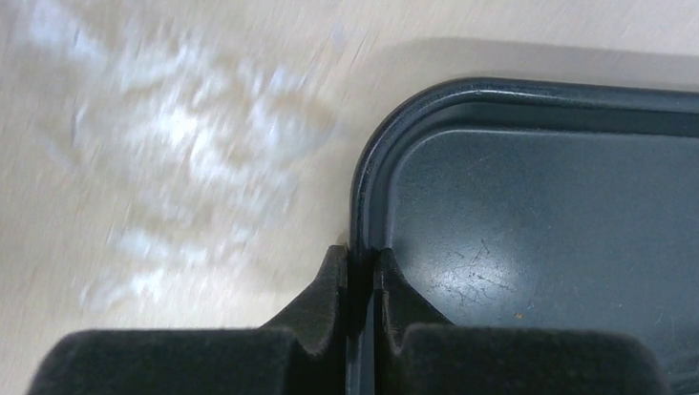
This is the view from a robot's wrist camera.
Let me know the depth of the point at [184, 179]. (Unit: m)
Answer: 0.143m.
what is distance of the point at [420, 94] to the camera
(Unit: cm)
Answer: 13.7cm.
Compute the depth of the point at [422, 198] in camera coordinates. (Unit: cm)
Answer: 14.4cm.
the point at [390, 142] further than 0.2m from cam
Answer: No.
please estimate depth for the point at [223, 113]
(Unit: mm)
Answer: 138mm.
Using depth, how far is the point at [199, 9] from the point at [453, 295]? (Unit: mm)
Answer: 130mm.
